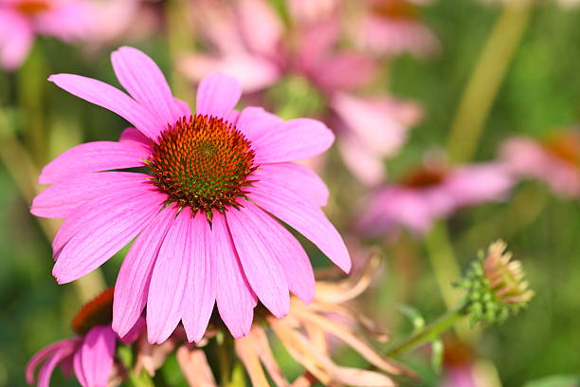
### Can you estimate how wide the pink daisy-like flower at (190, 204) actually is? Tell me briefly.
Just about 0.092 meters.

### In this picture, how far from the camera is the flower disc florets at (202, 163)? Tell me briefly.
About 0.348 meters from the camera.

### depth of the pink daisy-like flower at (190, 204)
Tell me briefly.
Its depth is about 0.340 meters.

### So how long's the magenta petal at (170, 279)? Tell me briefly.
Estimated 0.039 meters.

### How broad is the flower disc florets at (202, 163)? Tell me briefly.
Maybe 0.031 meters.

### Please estimate how far the pink daisy-like flower at (190, 204) lies from the flower disc florets at (202, 163). Tell me briefly.
Close to 0.016 meters.

